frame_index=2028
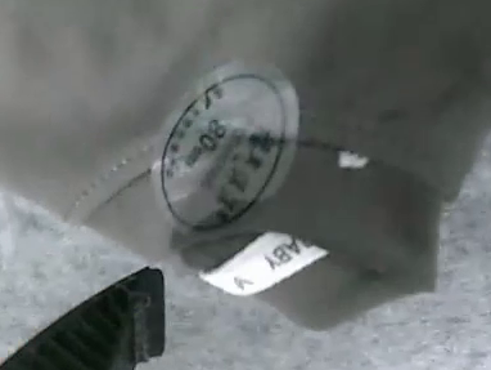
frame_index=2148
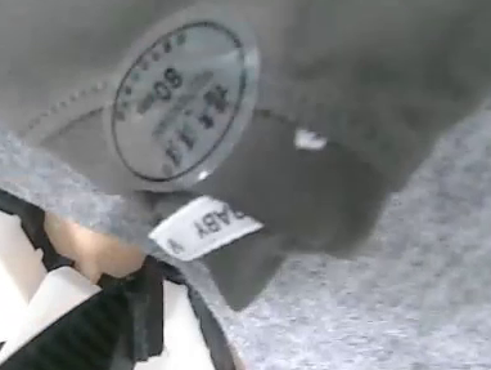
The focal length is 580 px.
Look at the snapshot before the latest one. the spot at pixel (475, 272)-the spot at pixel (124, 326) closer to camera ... The spot at pixel (124, 326).
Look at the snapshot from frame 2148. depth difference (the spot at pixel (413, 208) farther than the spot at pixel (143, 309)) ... 0.9 inches.
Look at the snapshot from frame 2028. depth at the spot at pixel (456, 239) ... 6.0 inches.
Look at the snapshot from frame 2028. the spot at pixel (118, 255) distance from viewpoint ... 6.8 inches.
